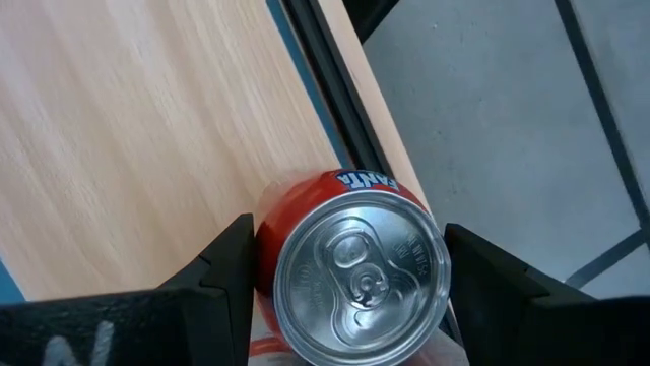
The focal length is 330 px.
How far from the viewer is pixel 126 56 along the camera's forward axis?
17.9 centimetres

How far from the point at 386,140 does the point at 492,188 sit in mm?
1164

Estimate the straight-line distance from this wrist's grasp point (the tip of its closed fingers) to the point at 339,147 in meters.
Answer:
0.113

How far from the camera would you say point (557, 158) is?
1.318 meters

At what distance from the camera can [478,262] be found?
0.081 metres

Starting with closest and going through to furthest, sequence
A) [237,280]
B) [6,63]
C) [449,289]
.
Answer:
[237,280]
[449,289]
[6,63]

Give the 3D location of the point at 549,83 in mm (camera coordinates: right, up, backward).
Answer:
(867, 395, -1278)

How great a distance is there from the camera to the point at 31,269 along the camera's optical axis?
17.5 cm

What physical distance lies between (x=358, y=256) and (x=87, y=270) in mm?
172

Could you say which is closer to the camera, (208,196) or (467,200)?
(208,196)

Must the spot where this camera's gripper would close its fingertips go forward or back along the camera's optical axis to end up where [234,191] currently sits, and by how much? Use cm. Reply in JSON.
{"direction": "forward", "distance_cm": 8.8}

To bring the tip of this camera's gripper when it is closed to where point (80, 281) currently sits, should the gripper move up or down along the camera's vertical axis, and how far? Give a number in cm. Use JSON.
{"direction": "down", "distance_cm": 3.5}

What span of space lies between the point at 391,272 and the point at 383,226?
1.3cm

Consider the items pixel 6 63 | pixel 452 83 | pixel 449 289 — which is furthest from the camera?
pixel 452 83

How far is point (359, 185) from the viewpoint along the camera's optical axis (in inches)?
3.50

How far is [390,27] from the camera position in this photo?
3.607 ft

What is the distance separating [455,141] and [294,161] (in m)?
1.106

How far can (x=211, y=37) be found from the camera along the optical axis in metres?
0.189

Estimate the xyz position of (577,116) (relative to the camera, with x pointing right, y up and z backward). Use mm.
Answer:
(1012, 278, -1326)

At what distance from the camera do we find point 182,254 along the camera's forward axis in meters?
0.193

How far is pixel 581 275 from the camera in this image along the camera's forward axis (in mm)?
1395

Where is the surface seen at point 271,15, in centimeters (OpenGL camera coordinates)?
(-3.4, 10.1, -19.6)

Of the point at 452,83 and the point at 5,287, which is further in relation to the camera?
the point at 452,83

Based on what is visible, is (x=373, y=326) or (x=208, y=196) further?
(x=208, y=196)

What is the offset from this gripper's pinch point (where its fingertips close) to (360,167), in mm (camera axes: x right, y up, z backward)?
(11, 30, -116)

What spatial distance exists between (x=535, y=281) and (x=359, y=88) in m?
0.183

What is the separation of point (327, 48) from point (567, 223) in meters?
1.536
